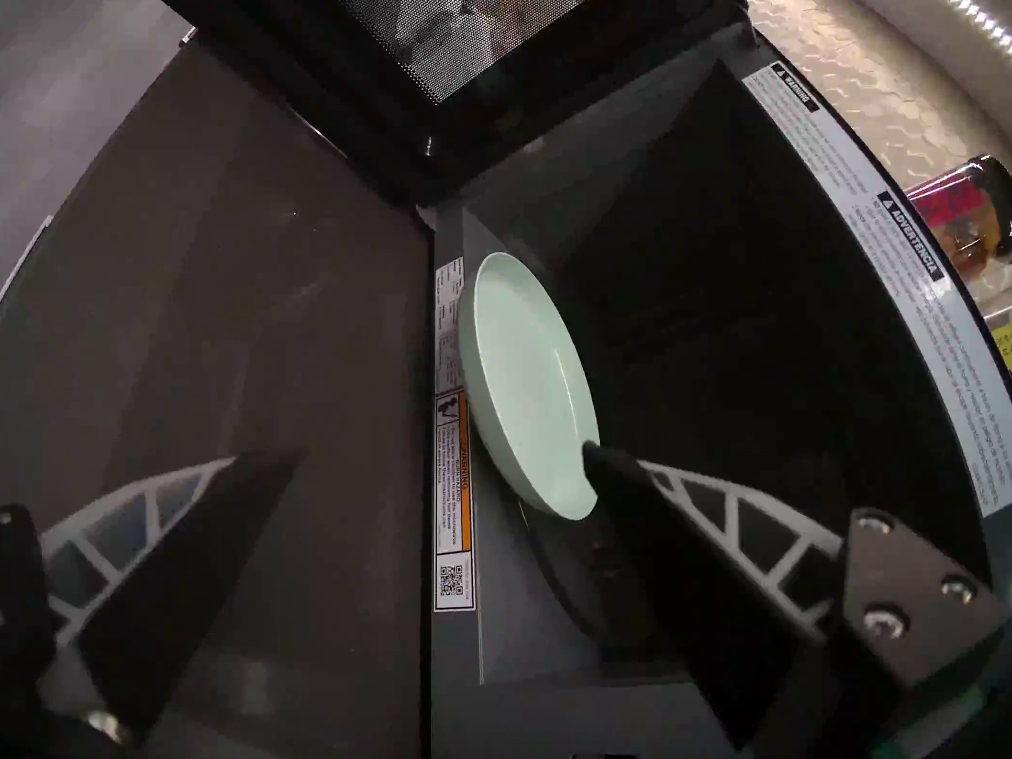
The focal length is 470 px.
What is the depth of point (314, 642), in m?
0.20
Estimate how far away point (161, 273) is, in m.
0.21
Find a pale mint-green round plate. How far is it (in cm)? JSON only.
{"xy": [529, 398], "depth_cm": 33.7}
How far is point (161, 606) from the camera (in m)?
0.07
